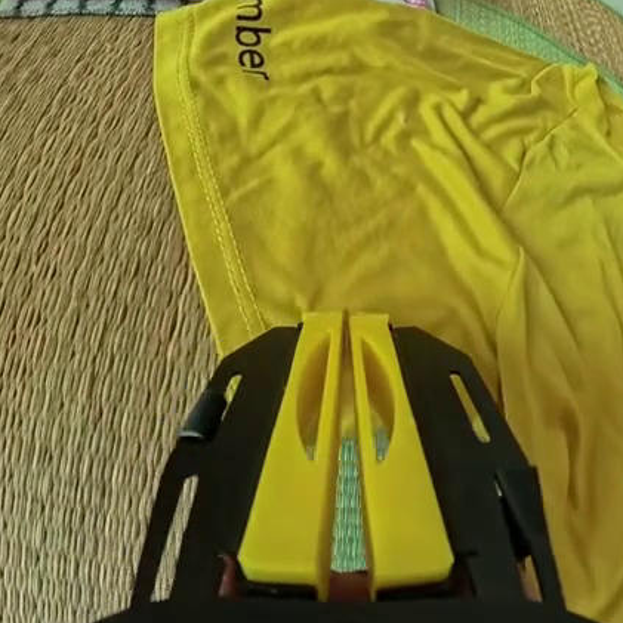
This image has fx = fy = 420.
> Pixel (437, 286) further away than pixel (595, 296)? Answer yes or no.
No.
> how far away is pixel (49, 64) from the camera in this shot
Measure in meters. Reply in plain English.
0.228 meters from the camera.
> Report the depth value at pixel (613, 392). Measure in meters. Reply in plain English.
That's 0.263 meters.
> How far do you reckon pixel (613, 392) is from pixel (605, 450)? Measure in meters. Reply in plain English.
That's roughly 0.046 meters.
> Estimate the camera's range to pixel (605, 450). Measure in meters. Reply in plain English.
Roughly 0.245 meters from the viewpoint.
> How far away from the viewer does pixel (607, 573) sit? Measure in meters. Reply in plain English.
Roughly 0.213 meters.
